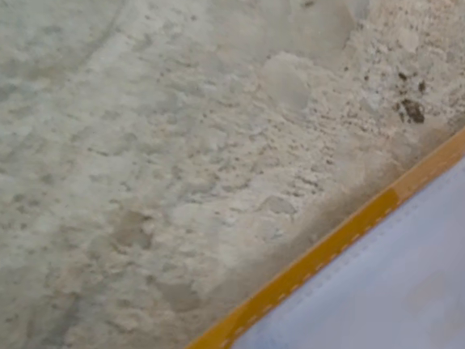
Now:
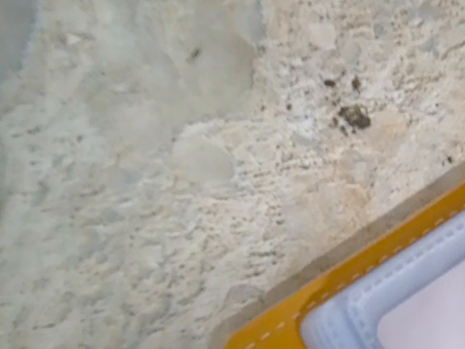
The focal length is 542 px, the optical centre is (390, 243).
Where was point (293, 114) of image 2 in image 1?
[367, 85]
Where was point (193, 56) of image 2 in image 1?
[306, 4]
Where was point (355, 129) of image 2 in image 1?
[411, 119]
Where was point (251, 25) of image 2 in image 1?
[358, 5]
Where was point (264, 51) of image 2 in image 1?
[361, 28]
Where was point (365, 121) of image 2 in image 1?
[420, 118]
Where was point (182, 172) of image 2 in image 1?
[265, 85]
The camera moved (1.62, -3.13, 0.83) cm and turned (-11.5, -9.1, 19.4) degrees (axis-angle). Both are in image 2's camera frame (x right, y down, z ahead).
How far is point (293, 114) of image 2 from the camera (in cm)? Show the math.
In image 1: (367, 85)
Lens distortion: small, but non-square pixels can throw off triangulation
Depth by eye ≈ 9.9 cm
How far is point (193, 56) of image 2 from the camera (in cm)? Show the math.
In image 1: (306, 4)
Lens distortion: small, but non-square pixels can throw off triangulation
Depth by eye ≈ 9.6 cm
